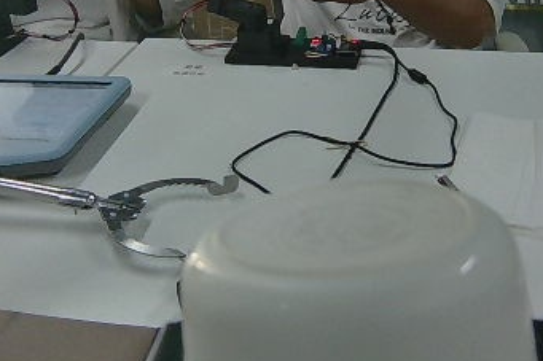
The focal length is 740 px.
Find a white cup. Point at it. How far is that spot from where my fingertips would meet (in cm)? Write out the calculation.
Where the fingertips would meet: at (360, 355), depth ≈ 16.0 cm
White cup: at (359, 320), depth ≈ 10.5 cm
Forward = object depth - fingertip depth = 10.5 - 16.0 = -5.5 cm
Right of the fingertips ≈ -0.4 cm
Down from the fingertips ≈ -2.5 cm
Total distance = sqrt(forward^2 + right^2 + down^2) = sqrt((-5.5)^2 + (-0.4)^2 + (-2.5)^2) = 6.1 cm
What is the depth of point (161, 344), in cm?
14.4
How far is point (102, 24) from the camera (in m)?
1.554
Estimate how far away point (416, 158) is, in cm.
84.8
